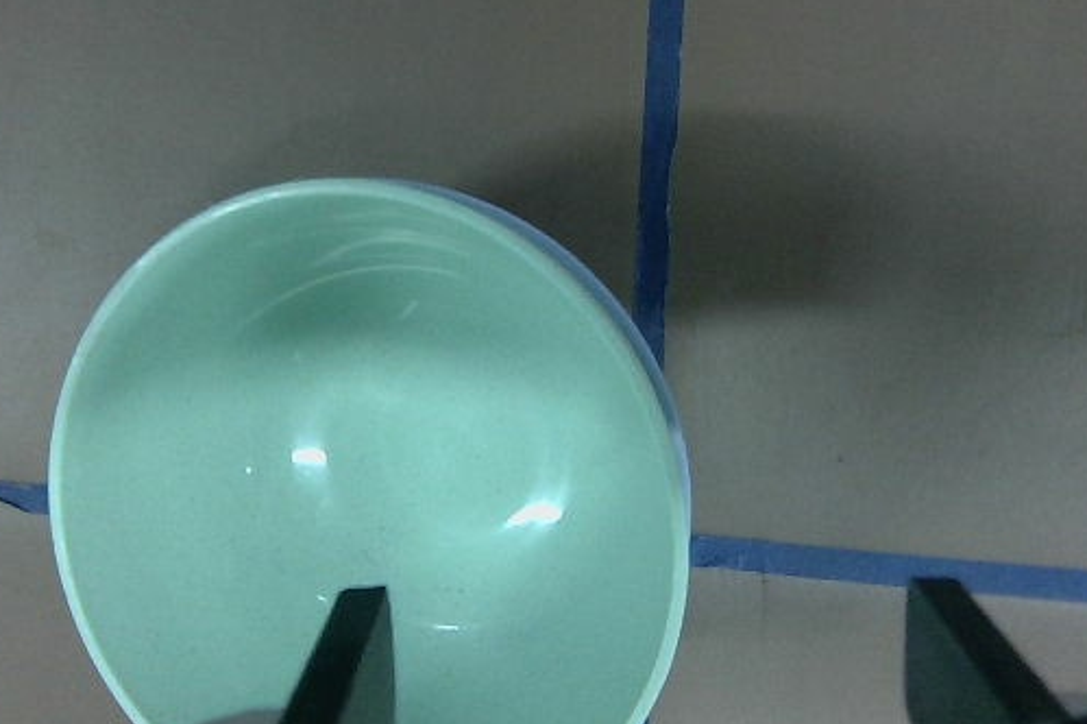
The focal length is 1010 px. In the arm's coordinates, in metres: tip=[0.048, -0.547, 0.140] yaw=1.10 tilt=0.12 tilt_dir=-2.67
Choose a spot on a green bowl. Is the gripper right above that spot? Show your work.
Green bowl: at (353, 382)
Going straight down, the gripper lands at: (656, 427)
Error right in the image: about -0.089 m
Error up in the image: about 0.016 m
Image right, in the arm's axes = (cos(yaw), sin(yaw)) = (cos(1.10), sin(1.10)) = (0.454, 0.891)
Image up, in the arm's axes = (-sin(yaw), cos(yaw)) = (-0.891, 0.454)
Move = error right * image right + error up * image up = -0.089 * (0.454, 0.891) + 0.016 * (-0.891, 0.454) = (-0.055, -0.072) m
Goal = tip + move = (0.048, -0.547) + (-0.055, -0.072) = (-0.007, -0.619) m
Length of the move = sqrt((-0.055)^2 + (-0.072)^2) = 0.091 m
Lined up (within 0.02 m)? 0.091 >= 0.02, so no
